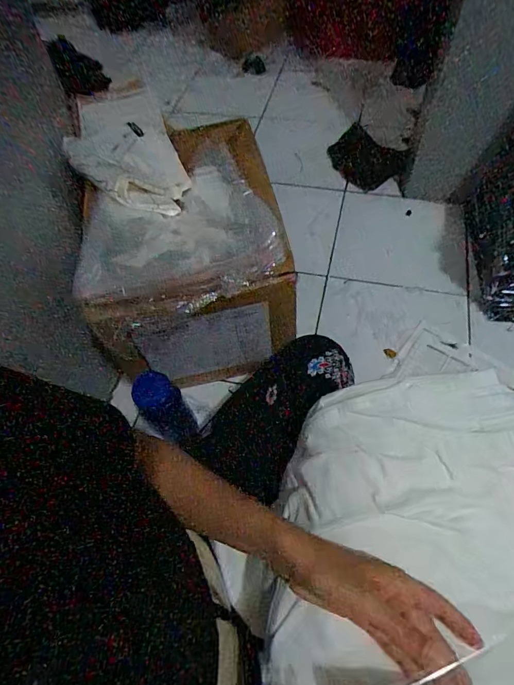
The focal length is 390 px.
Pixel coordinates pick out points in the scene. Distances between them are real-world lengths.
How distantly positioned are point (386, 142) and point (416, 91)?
0.15m

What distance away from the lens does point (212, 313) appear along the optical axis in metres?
0.58

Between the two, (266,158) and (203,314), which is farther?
(266,158)

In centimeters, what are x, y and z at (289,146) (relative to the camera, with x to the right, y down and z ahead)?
(8.9, -53.0, 106.7)

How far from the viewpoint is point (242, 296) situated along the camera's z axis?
0.56 meters

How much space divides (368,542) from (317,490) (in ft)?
0.21

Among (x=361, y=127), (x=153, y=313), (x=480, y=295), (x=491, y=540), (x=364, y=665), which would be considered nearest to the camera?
(x=364, y=665)

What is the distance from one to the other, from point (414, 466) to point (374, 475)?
0.04 meters

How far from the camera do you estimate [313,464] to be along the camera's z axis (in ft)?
1.37

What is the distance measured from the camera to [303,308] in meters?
0.93

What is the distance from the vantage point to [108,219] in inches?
23.87

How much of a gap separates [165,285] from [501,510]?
46.0 cm

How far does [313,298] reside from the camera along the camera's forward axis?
92.5cm

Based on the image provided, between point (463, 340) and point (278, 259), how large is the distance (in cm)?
45.6

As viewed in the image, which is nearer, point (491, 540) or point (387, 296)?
point (491, 540)

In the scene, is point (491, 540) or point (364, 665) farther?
point (491, 540)

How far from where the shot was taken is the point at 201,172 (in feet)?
2.47

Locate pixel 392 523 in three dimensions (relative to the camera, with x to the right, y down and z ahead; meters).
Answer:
(0.123, 0.164, 0.359)

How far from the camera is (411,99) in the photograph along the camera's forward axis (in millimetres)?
887

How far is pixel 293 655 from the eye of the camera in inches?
13.11

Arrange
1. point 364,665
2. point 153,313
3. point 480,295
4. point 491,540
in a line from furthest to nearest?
point 480,295, point 153,313, point 491,540, point 364,665

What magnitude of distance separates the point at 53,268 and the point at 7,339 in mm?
120

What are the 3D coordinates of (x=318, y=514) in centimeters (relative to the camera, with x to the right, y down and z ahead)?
(6.0, 16.7, 38.4)
